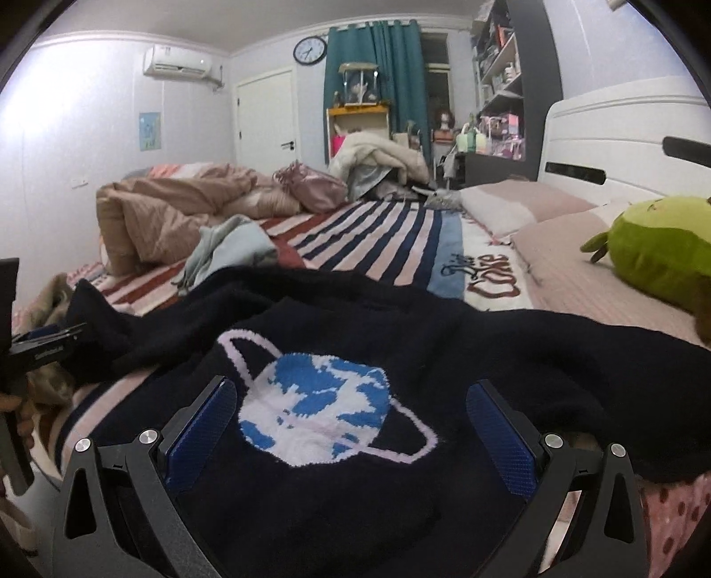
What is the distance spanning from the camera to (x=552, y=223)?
20.02 inches

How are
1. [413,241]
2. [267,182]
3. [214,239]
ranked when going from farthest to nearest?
[267,182] → [413,241] → [214,239]

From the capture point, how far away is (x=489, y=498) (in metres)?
0.14

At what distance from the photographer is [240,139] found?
2933 mm

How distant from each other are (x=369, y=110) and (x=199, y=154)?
1953 mm

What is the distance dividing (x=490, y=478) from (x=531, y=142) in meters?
1.55

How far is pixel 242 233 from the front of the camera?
17.03 inches

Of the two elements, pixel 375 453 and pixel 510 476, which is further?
pixel 375 453

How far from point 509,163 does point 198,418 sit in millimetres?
1571

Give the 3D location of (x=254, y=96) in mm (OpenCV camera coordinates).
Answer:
(-1207, -2627, 2606)

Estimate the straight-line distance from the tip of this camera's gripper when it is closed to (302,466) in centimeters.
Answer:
10.7

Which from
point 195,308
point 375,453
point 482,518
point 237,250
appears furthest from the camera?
point 237,250

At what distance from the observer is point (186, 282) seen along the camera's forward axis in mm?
468

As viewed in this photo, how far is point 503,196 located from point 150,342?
110.2cm

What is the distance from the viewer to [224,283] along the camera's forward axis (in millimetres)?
342

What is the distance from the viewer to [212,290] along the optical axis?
0.34m

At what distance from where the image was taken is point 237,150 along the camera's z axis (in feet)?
9.90

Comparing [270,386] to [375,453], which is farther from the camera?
[270,386]

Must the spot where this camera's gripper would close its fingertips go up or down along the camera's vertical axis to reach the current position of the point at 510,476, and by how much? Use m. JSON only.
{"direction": "down", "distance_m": 0.023}

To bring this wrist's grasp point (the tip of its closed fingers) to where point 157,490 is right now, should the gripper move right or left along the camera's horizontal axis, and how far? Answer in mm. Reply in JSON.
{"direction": "left", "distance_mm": 50}

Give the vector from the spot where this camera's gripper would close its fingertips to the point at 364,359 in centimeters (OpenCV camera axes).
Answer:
(1.5, 2.6, 16.3)

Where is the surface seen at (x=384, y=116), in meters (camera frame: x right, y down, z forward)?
(0.361, -1.910, 2.319)

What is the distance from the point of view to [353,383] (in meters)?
0.25

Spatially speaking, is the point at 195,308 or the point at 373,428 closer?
the point at 373,428

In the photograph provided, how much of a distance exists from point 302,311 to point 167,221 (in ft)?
1.94

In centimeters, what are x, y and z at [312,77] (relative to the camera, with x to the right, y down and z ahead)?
(-43.0, -263.0, 237.5)
